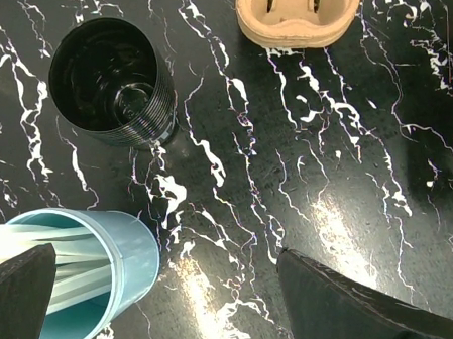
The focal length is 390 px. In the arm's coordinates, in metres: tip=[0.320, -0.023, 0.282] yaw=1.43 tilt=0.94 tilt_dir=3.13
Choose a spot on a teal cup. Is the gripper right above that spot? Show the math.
Teal cup: at (127, 240)
Going straight down, the gripper lands at: (212, 240)
Offset right in the picture ≈ -0.066 m
Offset up in the picture ≈ 0.001 m
Picture right, in the arm's axes = (cos(yaw), sin(yaw)) = (cos(1.43), sin(1.43)) = (0.140, 0.990)
Picture up, in the arm's axes = (-sin(yaw), cos(yaw)) = (-0.990, 0.140)
Move = offset right · picture right + offset up · picture up = -0.066 · (0.140, 0.990) + 0.001 · (-0.990, 0.140) = (-0.010, -0.065) m
Goal = tip + move = (0.320, -0.023) + (-0.010, -0.065) = (0.310, -0.088) m
Length of the move = √((-0.010)² + (-0.065)²) = 0.066 m
Lined up (within 0.02 m)? 0.066 ≥ 0.02, so no
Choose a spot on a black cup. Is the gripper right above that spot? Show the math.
Black cup: at (110, 81)
Going straight down, the gripper lands at: (212, 240)
Offset right in the picture ≈ -0.092 m
Offset up in the picture ≈ 0.150 m
Picture right, in the arm's axes = (cos(yaw), sin(yaw)) = (cos(1.43), sin(1.43)) = (0.140, 0.990)
Picture up, in the arm's axes = (-sin(yaw), cos(yaw)) = (-0.990, 0.140)
Move = offset right · picture right + offset up · picture up = -0.092 · (0.140, 0.990) + 0.150 · (-0.990, 0.140) = (-0.161, -0.070) m
Goal = tip + move = (0.320, -0.023) + (-0.161, -0.070) = (0.159, -0.093) m
Length of the move = √((-0.161)² + (-0.070)²) = 0.176 m
Lined up (within 0.02 m)? 0.176 ≥ 0.02, so no
